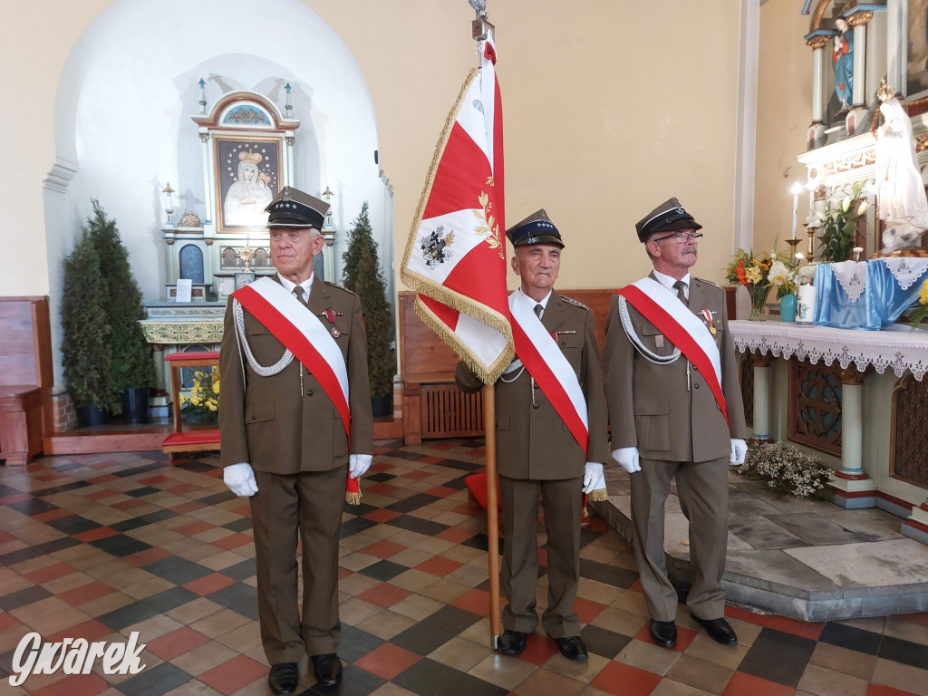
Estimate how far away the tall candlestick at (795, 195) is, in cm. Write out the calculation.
Edges: (796, 182), (796, 238)
Real size: about 38.0 cm
Size in pixels = 238 - 182 = 56 px
Focal length: about 620 px
Distance from the camera = focal length * real size / size in pixels = 620 * 38.0 / 56 = 420.7 cm
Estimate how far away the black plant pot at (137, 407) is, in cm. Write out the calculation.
Edges: (135, 387), (135, 423)
Real size: about 35.8 cm
Size in pixels = 423 - 387 = 36 px
Distance from the camera = focal length * real size / size in pixels = 620 * 35.8 / 36 = 616.6 cm
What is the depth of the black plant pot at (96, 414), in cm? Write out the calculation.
Edges: (76, 415), (111, 415)
Real size: about 32.8 cm
Size in pixels = 111 - 76 = 35 px
Distance from the camera = focal length * real size / size in pixels = 620 * 32.8 / 35 = 581.0 cm
